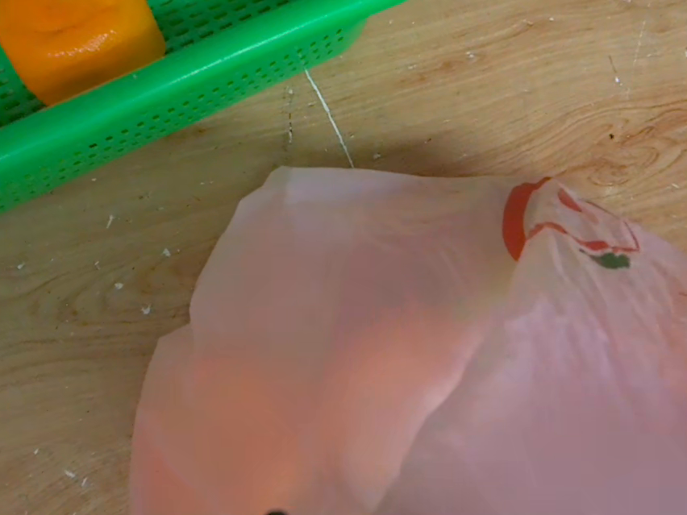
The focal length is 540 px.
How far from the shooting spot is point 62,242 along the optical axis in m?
0.27

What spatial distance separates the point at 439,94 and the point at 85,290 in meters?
0.21

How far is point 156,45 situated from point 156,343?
13.4 centimetres

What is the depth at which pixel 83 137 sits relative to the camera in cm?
18.5

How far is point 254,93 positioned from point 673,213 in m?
0.24

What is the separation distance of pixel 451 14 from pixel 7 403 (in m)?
0.30

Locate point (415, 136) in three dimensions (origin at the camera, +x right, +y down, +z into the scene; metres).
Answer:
(0.040, -0.063, 0.299)

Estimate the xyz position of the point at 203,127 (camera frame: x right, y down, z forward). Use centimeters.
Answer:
(-7.5, -6.6, 28.7)

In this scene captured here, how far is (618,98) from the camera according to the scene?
1.041 ft

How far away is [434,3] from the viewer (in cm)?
31.8

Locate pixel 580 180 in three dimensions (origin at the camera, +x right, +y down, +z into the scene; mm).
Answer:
(131, -41, 302)

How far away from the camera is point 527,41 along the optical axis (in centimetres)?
31.9

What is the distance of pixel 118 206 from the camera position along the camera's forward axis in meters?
0.28

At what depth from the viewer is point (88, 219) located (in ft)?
0.89

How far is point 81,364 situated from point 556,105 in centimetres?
28.4

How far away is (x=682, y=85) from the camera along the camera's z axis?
32.3 centimetres

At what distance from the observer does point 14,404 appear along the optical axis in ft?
0.82

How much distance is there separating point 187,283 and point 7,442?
0.10m
